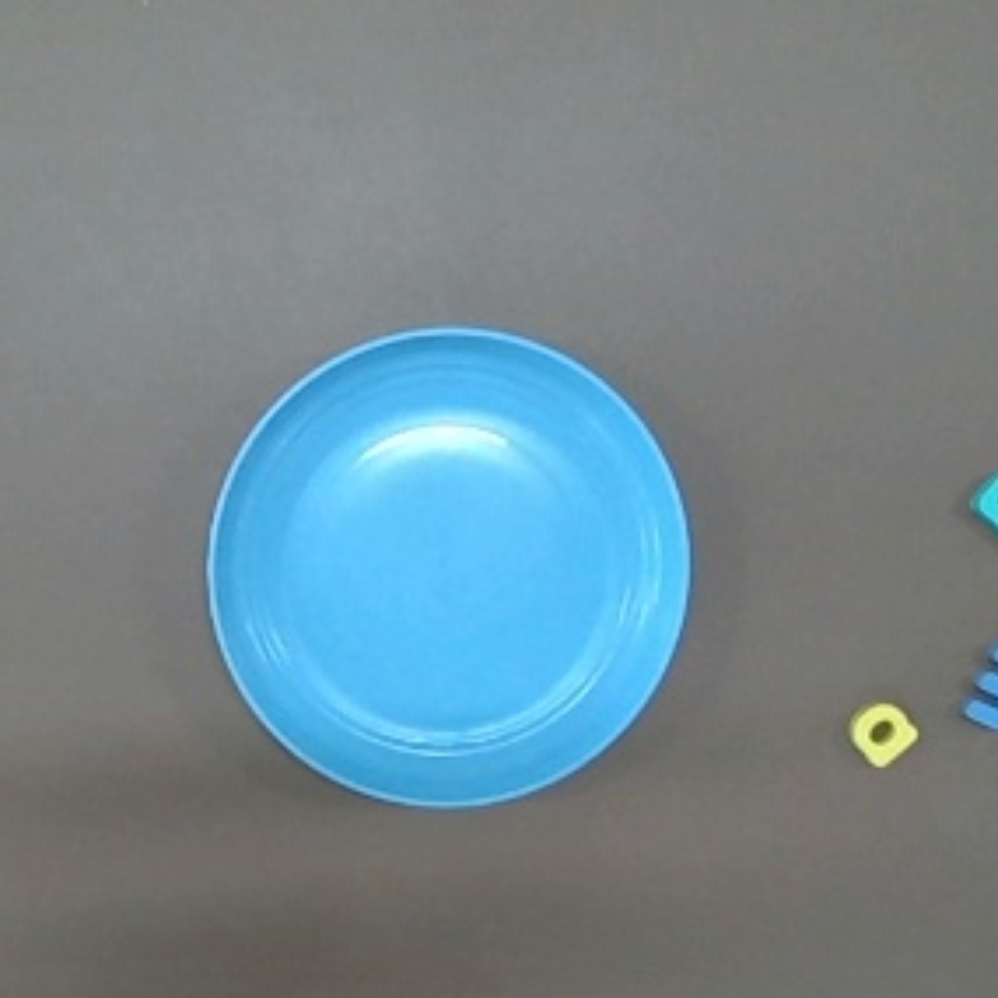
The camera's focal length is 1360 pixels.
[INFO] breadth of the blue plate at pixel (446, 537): 195mm
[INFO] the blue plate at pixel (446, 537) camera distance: 571mm
